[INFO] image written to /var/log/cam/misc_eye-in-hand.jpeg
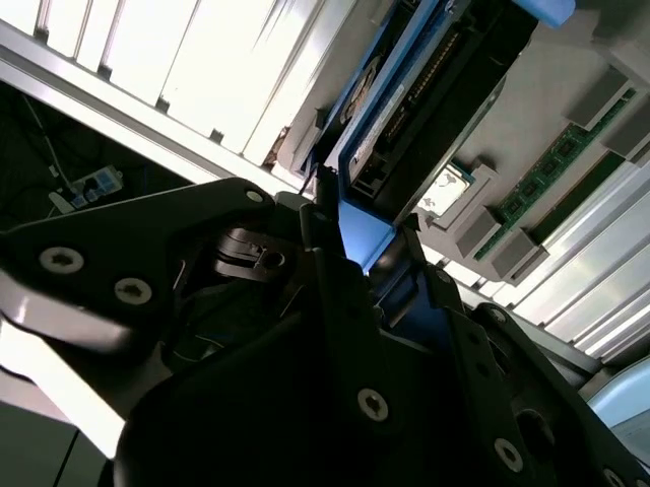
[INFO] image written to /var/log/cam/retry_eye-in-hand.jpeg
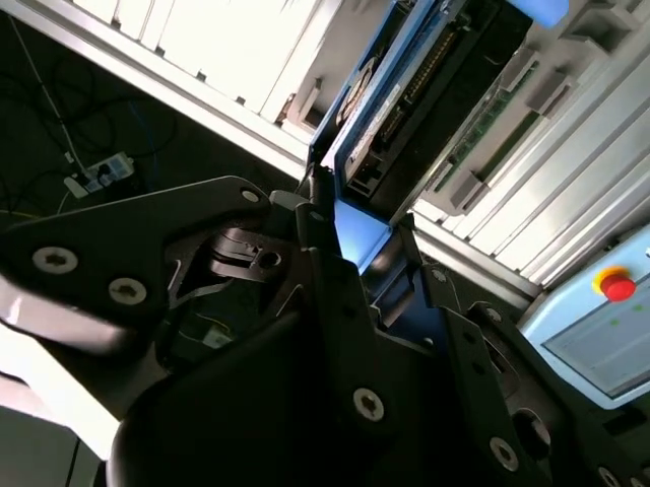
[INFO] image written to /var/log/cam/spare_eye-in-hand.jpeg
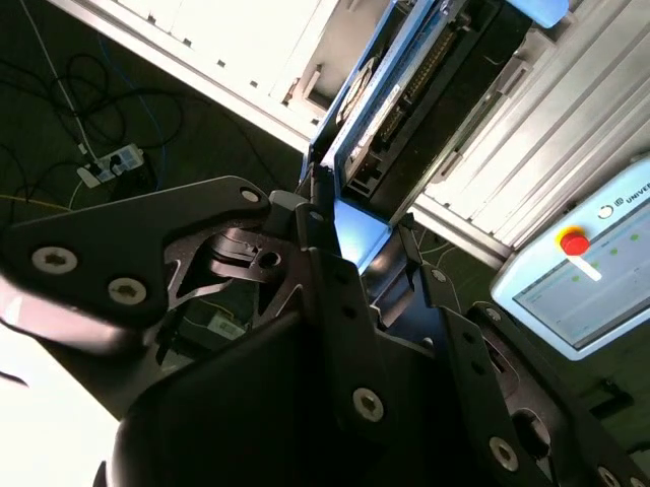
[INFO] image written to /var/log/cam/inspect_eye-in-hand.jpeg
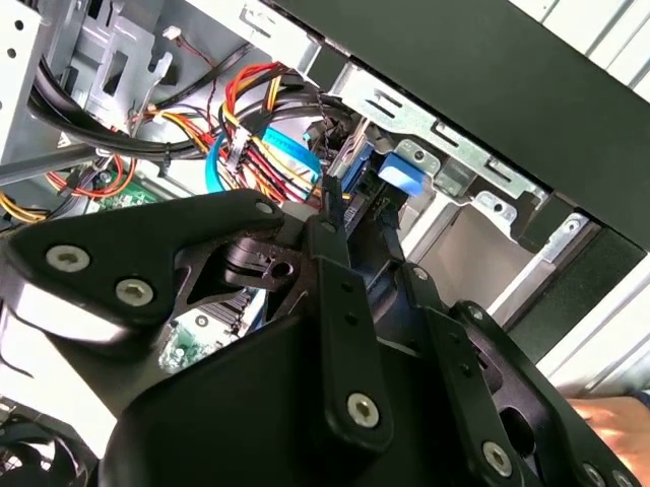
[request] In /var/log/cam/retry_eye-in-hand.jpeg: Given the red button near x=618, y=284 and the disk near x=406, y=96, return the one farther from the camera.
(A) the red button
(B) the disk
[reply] (A) the red button
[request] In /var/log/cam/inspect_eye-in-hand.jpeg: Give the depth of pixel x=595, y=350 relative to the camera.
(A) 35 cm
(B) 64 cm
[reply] (A) 35 cm
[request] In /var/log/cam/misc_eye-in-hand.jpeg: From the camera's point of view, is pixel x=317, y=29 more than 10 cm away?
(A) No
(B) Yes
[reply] (B) Yes
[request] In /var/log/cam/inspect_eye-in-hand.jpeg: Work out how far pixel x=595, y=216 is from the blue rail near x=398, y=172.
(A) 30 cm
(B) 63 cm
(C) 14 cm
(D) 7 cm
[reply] (D) 7 cm
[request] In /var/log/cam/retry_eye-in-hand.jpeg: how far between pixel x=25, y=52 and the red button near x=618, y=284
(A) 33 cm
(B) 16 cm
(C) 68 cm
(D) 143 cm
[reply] (D) 143 cm
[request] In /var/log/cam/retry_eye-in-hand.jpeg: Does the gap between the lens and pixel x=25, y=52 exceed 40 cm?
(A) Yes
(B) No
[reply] (A) Yes
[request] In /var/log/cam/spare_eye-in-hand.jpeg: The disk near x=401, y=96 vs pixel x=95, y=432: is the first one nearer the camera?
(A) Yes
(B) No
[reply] (B) No
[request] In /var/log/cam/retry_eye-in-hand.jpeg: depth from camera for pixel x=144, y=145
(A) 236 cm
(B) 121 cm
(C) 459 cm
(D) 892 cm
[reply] (B) 121 cm
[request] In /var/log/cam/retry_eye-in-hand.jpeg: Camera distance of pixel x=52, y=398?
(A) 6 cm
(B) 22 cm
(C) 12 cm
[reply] (A) 6 cm
